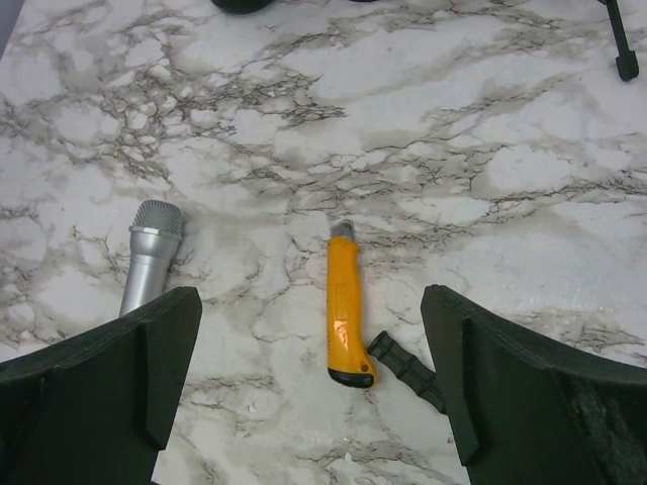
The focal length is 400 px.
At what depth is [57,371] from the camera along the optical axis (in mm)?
74

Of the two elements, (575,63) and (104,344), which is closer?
(104,344)

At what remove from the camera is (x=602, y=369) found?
2.73 inches

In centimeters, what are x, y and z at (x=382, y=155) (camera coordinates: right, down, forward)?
(5.3, -8.4, 37.3)

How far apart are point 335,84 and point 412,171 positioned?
0.129m

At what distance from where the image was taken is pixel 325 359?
0.343 meters

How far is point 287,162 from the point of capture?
1.312 ft

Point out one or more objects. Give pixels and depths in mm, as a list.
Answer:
- orange knife (344,303): 329 mm

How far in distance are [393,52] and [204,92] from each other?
216 mm

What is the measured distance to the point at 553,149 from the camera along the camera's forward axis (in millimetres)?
331

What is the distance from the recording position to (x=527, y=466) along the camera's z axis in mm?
76

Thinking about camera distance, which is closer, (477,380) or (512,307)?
(477,380)

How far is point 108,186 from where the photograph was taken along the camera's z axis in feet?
1.511

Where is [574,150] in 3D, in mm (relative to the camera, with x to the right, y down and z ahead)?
(206, -79, 326)

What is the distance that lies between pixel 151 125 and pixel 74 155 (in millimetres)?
114

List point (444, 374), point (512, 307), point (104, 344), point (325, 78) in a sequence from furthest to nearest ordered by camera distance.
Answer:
point (325, 78) > point (512, 307) > point (444, 374) > point (104, 344)

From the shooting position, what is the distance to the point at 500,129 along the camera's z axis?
347mm

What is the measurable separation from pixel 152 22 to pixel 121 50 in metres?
0.053
